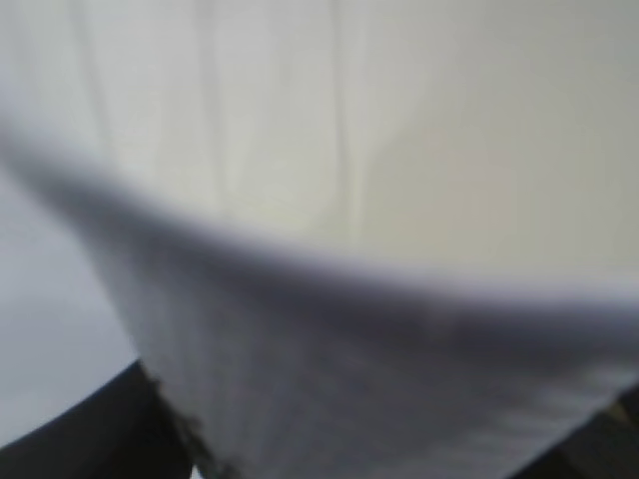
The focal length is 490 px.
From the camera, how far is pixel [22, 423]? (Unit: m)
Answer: 0.295 m
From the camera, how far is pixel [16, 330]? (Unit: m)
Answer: 0.336 m
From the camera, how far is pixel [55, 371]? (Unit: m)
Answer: 0.323 m
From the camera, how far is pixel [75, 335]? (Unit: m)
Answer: 0.347 m
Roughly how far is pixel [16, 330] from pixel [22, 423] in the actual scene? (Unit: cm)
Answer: 6.8 cm
